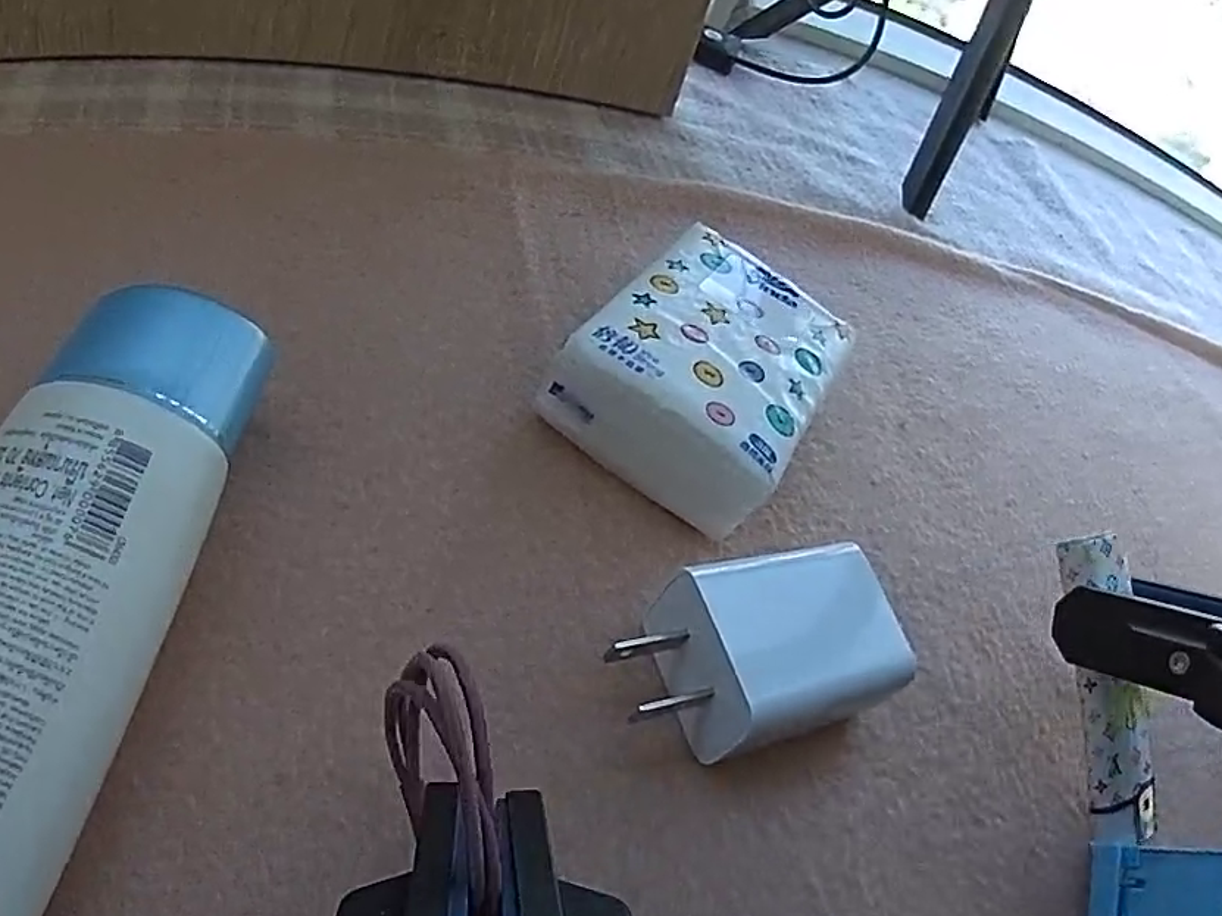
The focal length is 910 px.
### Jaw opening for the white charger? Answer in m. Just the number.
0.036

### what depth is the white charger at
Answer in m. Just the number.
0.162

